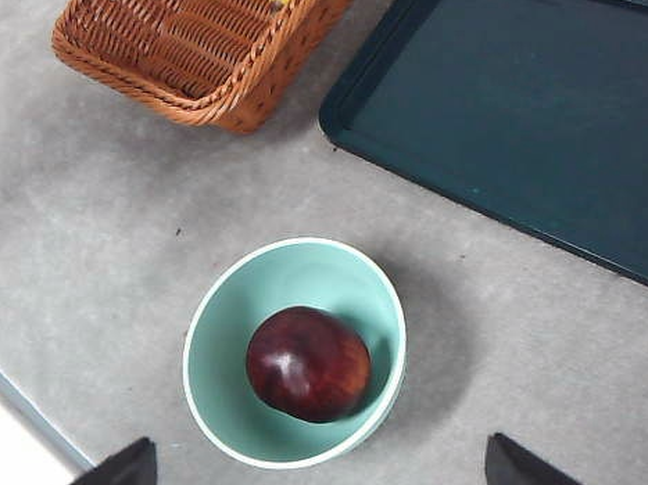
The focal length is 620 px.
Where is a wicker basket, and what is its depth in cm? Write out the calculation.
Location: (192, 46)
Edge pixels: (54, 54), (310, 54)
Size in pixels = 310 - 54 = 256 px
Physical size ≈ 18.4 cm
Depth = focal length × physical size / size in pixels = 620 × 18.4 / 256 = 44.6 cm
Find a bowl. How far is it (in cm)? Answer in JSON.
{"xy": [224, 338], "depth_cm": 36.0}
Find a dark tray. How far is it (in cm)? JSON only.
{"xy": [559, 114], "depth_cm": 36.3}
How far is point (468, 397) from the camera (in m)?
0.328
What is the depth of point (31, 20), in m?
0.588
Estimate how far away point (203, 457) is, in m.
0.369
